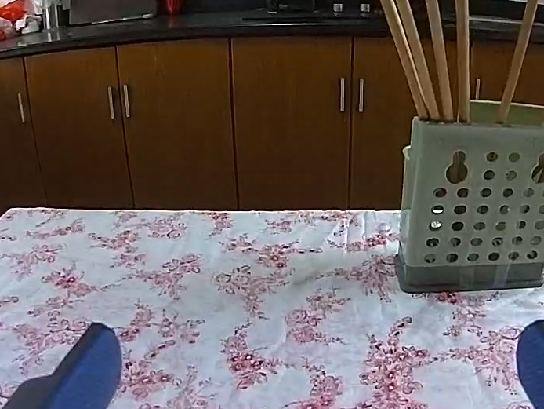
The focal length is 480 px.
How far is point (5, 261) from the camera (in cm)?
39.0
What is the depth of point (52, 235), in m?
0.44
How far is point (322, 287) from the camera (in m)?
0.38
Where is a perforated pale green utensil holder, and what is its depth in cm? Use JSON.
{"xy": [482, 188], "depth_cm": 33.6}
